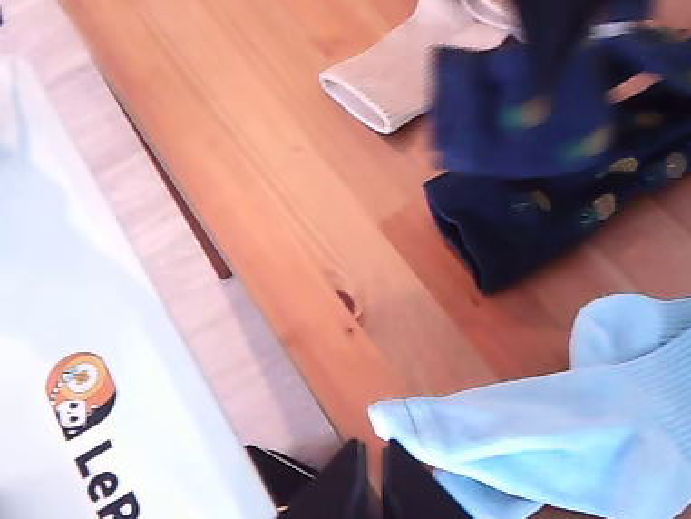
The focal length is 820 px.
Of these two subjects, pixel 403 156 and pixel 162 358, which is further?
pixel 403 156

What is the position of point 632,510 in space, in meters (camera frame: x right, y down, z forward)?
(0.131, 0.115, 0.369)

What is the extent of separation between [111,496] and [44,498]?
0.118 ft

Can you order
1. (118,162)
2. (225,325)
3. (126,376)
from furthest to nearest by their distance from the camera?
(118,162) → (225,325) → (126,376)

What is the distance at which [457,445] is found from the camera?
365mm

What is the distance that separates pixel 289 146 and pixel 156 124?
97 mm

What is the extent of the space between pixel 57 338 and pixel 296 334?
0.445 feet

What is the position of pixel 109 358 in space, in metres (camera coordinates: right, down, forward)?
(-0.130, 0.055, 0.456)

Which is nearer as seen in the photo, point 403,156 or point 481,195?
point 481,195

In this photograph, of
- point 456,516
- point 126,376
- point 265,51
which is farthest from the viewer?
point 265,51

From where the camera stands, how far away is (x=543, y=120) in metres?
0.357

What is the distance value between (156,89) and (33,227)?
0.133 metres

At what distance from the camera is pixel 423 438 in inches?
14.50

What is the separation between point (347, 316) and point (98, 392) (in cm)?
14.2

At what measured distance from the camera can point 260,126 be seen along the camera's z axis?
0.549 m

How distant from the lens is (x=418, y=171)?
511 mm

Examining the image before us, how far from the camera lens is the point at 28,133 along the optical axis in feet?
1.833

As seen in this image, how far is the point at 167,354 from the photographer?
45.4 cm

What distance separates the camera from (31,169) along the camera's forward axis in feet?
1.775

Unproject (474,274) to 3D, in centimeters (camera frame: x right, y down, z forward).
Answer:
(7.2, 0.9, 45.9)

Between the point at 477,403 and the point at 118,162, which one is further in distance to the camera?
the point at 118,162

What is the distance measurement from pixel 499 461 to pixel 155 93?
35.6 centimetres

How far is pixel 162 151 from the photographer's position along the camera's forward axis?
0.550 m
